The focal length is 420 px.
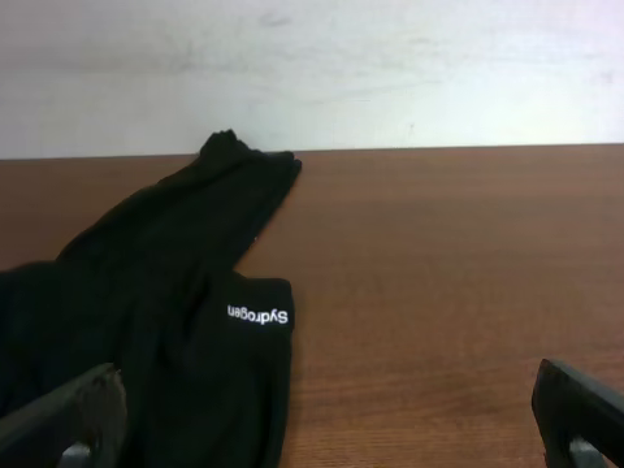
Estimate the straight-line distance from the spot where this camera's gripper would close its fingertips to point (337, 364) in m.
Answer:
0.216

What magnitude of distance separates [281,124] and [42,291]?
368 mm

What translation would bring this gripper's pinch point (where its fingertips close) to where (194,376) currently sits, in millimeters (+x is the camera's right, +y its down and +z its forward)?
(-79, 57, 178)

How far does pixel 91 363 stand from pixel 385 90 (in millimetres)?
467

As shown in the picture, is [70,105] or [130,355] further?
[70,105]

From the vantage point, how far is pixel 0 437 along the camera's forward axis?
65 millimetres

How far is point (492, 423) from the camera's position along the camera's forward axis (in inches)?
10.25

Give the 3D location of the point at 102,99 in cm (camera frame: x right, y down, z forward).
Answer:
(-27.8, -17.9, 57.1)

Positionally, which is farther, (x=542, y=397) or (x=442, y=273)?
(x=442, y=273)

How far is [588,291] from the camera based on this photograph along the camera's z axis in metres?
0.353

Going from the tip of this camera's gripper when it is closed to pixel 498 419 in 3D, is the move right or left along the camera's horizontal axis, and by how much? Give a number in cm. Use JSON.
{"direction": "right", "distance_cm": 11.5}

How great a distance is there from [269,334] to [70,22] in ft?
1.528

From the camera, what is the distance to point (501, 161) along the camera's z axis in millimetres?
569

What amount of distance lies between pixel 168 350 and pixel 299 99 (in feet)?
1.297

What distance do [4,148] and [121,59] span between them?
22.7cm

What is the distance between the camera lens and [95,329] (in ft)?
0.993

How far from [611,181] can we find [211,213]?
492 mm

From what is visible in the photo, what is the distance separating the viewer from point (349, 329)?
12.99 inches

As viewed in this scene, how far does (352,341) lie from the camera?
32.0 cm

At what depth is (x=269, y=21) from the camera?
518mm

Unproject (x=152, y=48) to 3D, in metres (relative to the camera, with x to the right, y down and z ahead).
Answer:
(-0.198, -0.232, 0.535)

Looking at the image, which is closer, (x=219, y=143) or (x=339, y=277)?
(x=339, y=277)

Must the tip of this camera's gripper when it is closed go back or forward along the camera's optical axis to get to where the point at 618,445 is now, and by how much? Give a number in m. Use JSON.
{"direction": "back", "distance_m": 0.029}

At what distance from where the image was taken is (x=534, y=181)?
1.708 ft

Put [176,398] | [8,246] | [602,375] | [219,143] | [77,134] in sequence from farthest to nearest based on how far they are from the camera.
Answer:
[77,134], [219,143], [8,246], [602,375], [176,398]

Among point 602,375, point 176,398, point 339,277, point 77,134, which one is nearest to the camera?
point 176,398

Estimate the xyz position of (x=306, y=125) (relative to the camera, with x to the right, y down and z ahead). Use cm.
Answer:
(-0.8, -15.2, 59.4)
